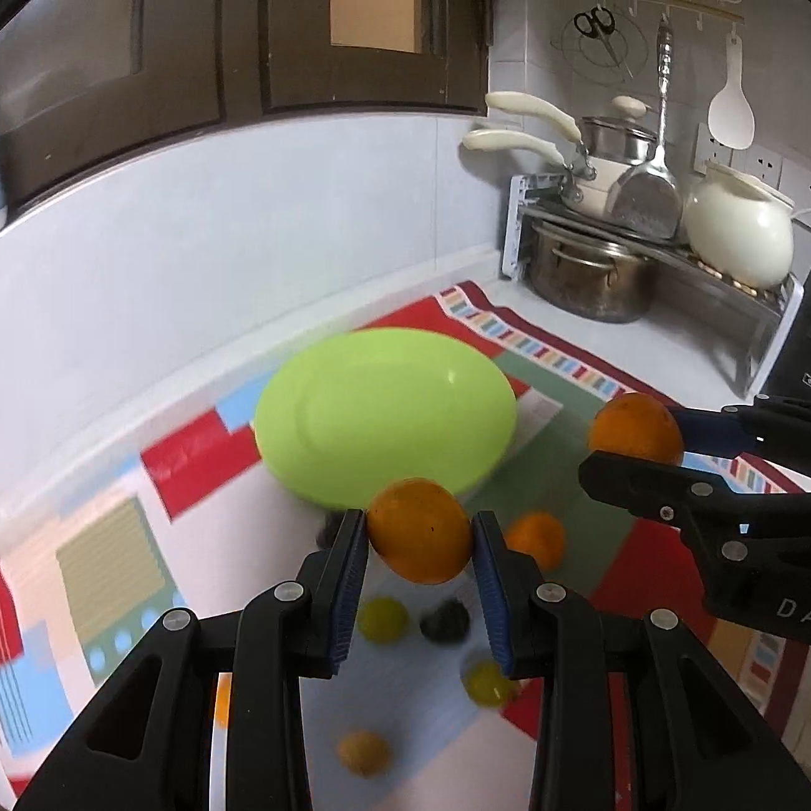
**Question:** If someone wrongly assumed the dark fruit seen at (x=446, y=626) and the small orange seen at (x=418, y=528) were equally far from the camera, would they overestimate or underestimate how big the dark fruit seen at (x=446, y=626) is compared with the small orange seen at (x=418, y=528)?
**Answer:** underestimate

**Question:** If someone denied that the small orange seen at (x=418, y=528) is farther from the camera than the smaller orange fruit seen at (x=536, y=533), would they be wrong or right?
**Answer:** right

